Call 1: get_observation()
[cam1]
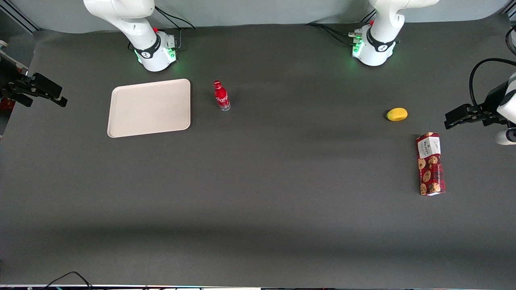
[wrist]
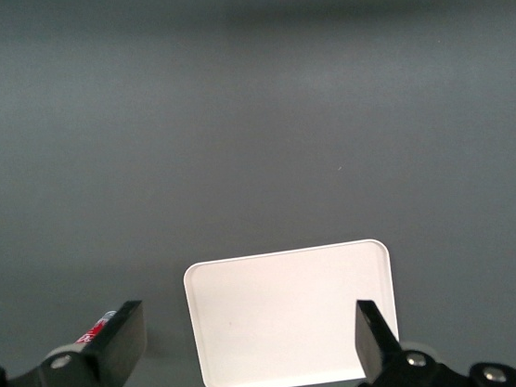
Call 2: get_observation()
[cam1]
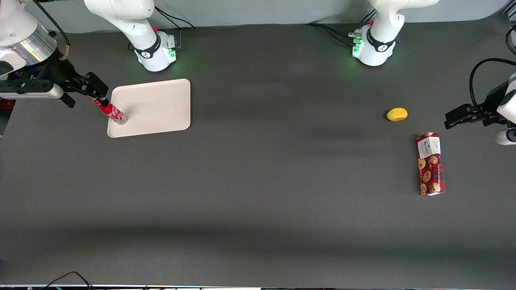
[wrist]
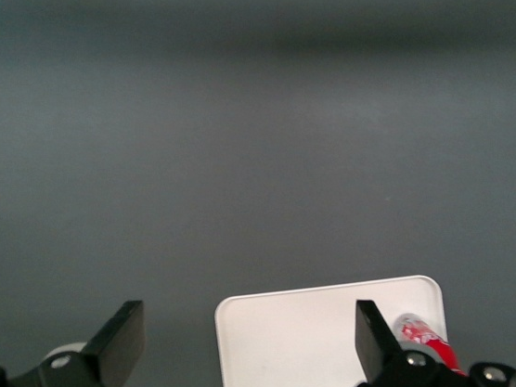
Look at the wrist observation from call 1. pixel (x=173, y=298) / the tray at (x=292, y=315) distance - 22.7 centimeters
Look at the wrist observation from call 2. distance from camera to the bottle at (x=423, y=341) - 52.3 centimeters
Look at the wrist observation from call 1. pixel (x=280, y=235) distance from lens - 65.4 centimeters
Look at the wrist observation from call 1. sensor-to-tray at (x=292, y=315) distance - 67.1 centimeters
